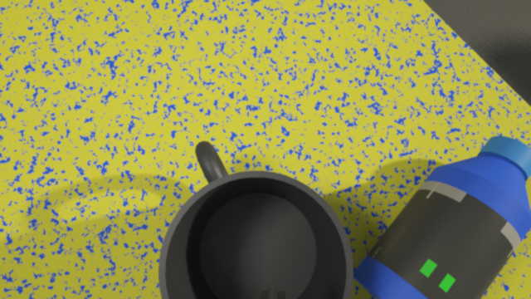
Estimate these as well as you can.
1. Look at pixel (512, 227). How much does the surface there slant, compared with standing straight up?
About 68 deg.
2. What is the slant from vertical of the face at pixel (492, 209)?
About 83 deg.
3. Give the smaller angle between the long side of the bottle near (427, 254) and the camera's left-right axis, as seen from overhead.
About 49 deg.
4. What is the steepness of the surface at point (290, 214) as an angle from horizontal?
About 0 deg.
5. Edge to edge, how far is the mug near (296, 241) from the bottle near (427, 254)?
About 1.4 cm.
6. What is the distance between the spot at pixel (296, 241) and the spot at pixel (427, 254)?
About 8.0 cm.
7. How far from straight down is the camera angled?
About 10 deg.
